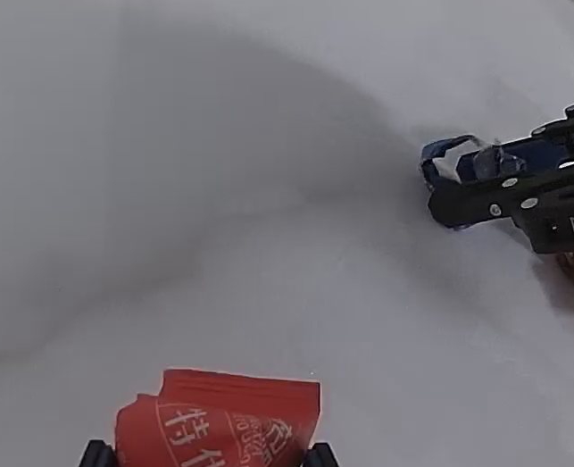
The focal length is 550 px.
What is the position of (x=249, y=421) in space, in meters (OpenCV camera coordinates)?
(-0.007, 0.036, 0.102)

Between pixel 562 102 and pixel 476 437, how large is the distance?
0.989 ft

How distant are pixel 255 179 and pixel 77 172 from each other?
2.90 inches

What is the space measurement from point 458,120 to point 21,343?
0.260 metres

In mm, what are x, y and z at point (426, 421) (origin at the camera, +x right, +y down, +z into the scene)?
(53, 68, 192)

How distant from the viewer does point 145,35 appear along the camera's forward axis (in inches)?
10.71

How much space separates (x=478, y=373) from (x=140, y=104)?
0.186 m

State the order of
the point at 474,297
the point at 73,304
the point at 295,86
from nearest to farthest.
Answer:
the point at 73,304 → the point at 474,297 → the point at 295,86

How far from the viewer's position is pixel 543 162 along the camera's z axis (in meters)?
0.237

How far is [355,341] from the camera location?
0.663ft

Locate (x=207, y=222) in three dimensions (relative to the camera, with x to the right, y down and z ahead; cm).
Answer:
(-3.0, -0.4, 21.2)

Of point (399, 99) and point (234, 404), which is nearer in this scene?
point (234, 404)

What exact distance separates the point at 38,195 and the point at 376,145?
160 millimetres

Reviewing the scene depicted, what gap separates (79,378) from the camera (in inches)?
6.37

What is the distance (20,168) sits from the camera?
0.201 meters

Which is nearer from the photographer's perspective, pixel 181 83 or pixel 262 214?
pixel 262 214

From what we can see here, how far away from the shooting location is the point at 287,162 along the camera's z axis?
0.801ft

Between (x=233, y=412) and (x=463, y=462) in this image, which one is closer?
(x=233, y=412)

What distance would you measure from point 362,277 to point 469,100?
0.567ft

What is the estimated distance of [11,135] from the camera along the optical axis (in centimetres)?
21.0

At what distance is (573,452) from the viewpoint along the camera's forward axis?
0.207 meters

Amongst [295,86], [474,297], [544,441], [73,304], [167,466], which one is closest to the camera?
[167,466]

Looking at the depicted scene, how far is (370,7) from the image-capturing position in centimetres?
36.2
